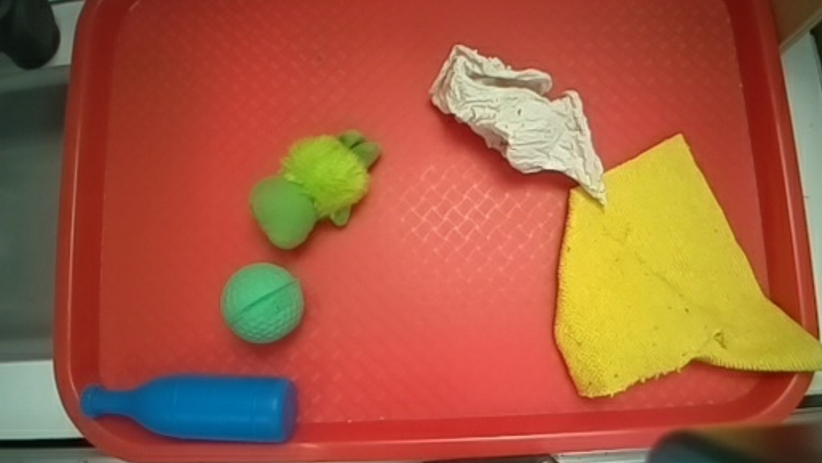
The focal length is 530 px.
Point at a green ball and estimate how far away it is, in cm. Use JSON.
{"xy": [264, 302], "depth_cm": 24.8}
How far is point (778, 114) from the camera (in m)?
0.29
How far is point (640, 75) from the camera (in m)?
0.30
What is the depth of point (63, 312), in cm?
26.5
